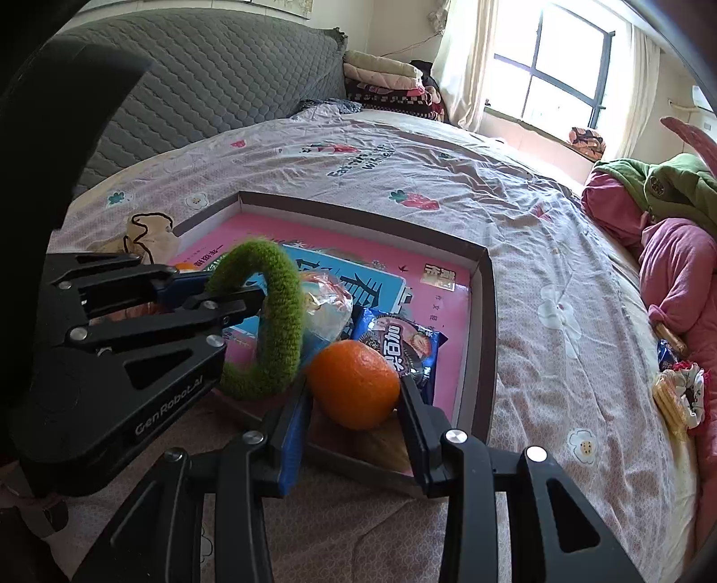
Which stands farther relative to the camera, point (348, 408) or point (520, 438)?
point (520, 438)

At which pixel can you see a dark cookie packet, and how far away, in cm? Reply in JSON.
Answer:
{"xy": [401, 345], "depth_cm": 15.7}

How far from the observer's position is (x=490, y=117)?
73.33 inches

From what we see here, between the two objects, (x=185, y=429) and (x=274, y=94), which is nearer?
(x=185, y=429)

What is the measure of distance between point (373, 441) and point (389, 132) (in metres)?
0.835

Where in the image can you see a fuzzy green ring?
(278, 323)

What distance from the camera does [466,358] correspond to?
0.607 feet

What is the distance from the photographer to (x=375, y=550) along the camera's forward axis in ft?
0.325

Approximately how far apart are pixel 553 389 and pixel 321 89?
1674 mm

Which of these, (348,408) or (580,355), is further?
(580,355)

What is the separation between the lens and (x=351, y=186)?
0.394 metres

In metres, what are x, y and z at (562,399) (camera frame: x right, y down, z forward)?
(0.163, 0.067, 0.165)

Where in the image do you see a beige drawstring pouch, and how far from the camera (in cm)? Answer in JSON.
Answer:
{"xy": [148, 238], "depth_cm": 15.2}

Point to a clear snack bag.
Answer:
[327, 310]

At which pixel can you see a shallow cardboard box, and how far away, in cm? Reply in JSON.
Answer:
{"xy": [486, 314], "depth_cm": 19.1}

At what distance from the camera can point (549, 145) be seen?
1770mm

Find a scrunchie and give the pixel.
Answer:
(697, 407)

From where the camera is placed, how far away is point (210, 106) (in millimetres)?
639

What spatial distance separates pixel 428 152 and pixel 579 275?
0.452 metres

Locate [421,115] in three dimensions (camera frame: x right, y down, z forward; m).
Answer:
(0.427, -1.308, 1.426)

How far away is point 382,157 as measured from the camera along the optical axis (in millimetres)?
503

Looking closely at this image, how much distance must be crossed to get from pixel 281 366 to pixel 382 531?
9.8cm

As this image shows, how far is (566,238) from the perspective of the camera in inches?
14.54
